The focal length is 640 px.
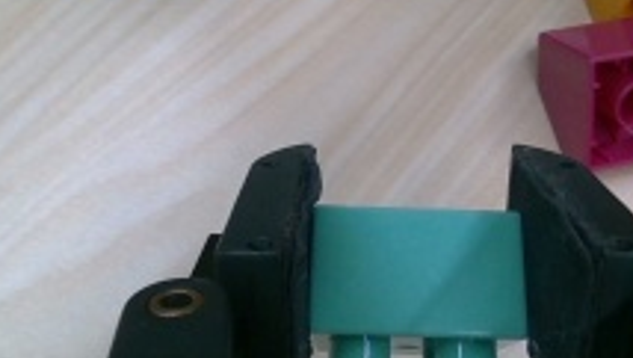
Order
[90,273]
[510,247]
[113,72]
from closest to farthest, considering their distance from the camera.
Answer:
[510,247] < [90,273] < [113,72]

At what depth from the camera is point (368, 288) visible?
0.304 ft

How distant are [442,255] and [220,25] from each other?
0.126 meters

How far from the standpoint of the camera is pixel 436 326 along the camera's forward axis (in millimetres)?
91

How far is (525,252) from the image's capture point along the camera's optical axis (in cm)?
9.4

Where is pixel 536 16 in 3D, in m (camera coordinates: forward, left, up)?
(0.195, -0.069, 0.051)

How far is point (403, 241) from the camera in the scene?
0.311ft

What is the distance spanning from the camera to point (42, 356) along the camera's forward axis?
160 millimetres

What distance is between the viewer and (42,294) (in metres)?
0.166

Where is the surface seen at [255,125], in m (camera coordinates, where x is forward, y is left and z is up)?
(0.182, 0.017, 0.015)

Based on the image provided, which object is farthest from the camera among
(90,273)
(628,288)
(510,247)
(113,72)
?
(113,72)

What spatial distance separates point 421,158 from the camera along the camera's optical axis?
17.8 cm

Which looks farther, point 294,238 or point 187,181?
point 187,181

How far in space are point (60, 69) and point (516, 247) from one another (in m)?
0.147

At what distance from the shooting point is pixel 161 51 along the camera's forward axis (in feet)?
0.629

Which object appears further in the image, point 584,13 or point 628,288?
point 584,13

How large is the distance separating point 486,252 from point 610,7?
0.126 metres

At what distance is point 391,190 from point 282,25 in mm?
62

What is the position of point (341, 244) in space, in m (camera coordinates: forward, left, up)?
(0.095, -0.004, -0.010)

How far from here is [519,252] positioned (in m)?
0.094

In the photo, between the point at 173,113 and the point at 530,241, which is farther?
the point at 173,113

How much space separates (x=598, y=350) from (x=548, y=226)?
0.018 m

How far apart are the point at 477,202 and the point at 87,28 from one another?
0.410 feet
